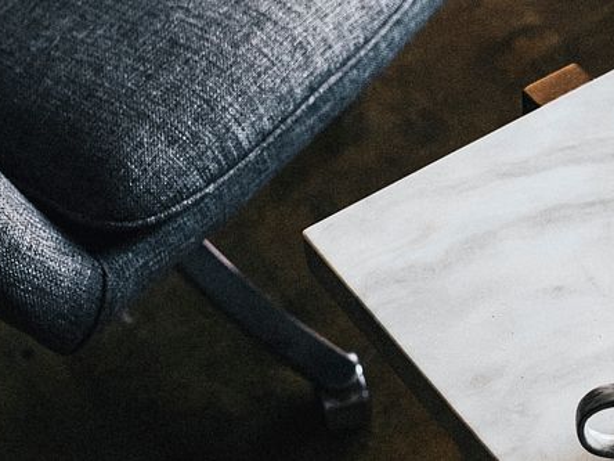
camera range to the chair leg foot at x=285, y=338 = 5 ft
